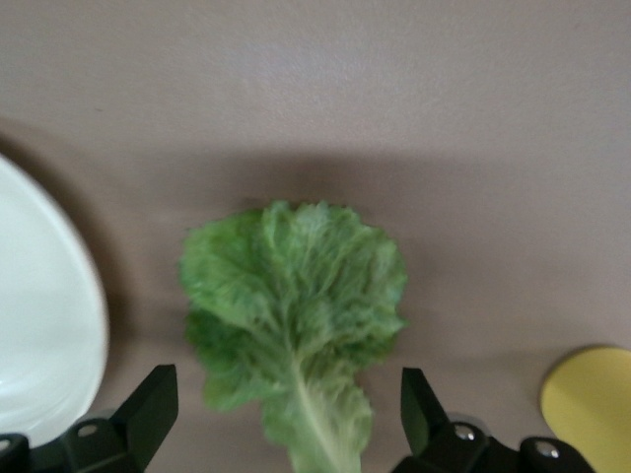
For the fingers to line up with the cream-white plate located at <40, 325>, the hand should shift 141 mm to the left.
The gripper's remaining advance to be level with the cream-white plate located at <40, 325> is 46 mm.
